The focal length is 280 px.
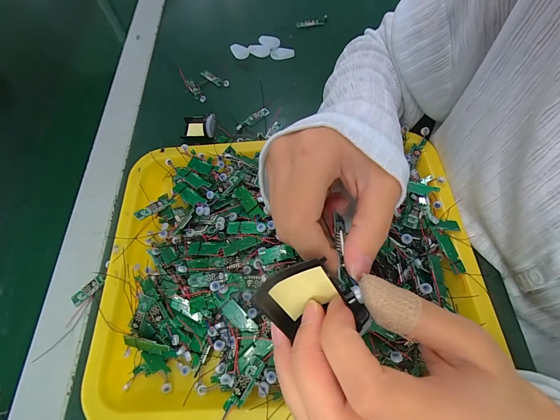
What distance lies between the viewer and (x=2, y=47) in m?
1.034

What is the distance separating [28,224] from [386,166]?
1892 mm

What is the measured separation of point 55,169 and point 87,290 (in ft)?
5.546

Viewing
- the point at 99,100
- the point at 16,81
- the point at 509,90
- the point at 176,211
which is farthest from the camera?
the point at 99,100

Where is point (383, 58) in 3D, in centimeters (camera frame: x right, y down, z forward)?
(9.8, -14.2, 26.1)

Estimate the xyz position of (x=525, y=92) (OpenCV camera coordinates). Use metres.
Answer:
(0.173, -0.082, 0.195)

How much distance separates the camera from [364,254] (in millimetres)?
128

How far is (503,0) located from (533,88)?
0.063 metres

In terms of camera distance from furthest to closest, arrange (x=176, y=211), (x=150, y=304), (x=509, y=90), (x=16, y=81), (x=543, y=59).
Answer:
(x=16, y=81) > (x=176, y=211) > (x=150, y=304) > (x=509, y=90) > (x=543, y=59)

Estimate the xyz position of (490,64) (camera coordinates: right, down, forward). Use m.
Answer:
(0.153, -0.106, 0.202)

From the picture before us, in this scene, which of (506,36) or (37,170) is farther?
(37,170)

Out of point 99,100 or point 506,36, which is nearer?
point 506,36

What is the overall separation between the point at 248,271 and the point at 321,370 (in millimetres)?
145

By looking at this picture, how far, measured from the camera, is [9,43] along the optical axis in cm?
105.2

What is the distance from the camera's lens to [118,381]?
9.25 inches

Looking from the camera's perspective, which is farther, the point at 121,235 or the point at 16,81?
the point at 16,81

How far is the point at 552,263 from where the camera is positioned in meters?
0.196

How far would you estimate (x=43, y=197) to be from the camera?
1479mm

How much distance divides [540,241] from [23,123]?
179.1 centimetres

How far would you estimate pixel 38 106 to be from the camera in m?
1.277

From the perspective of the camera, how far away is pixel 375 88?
0.196 metres

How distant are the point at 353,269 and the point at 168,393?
207 mm

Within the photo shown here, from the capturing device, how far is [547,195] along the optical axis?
0.631ft
